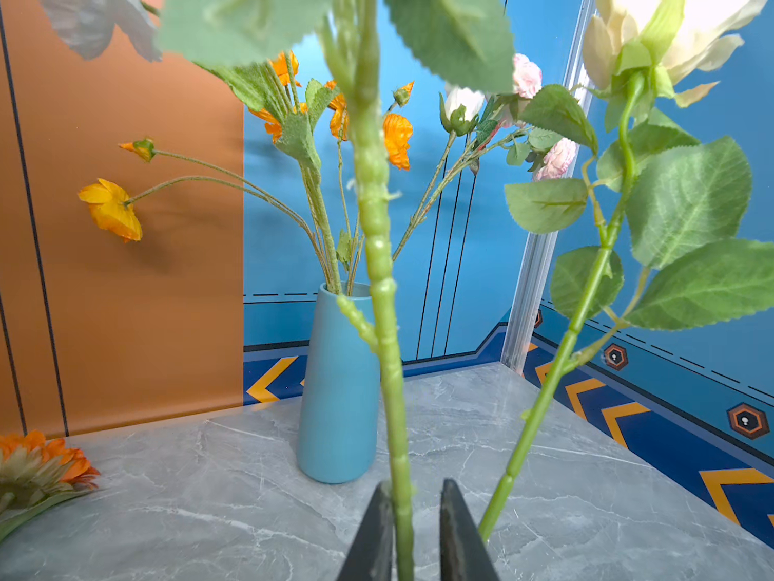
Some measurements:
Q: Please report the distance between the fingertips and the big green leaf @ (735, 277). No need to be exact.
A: 11 cm
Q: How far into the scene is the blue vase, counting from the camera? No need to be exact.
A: 38 cm
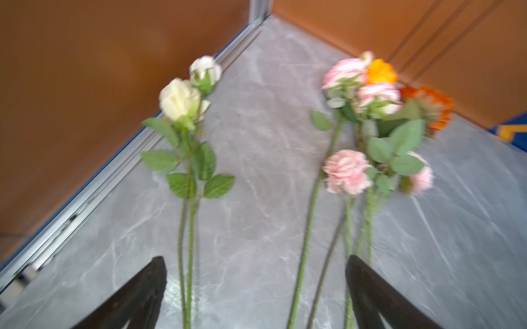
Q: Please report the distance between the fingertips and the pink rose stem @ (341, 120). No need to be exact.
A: 34 cm
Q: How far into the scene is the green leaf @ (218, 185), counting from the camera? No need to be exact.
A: 27 cm
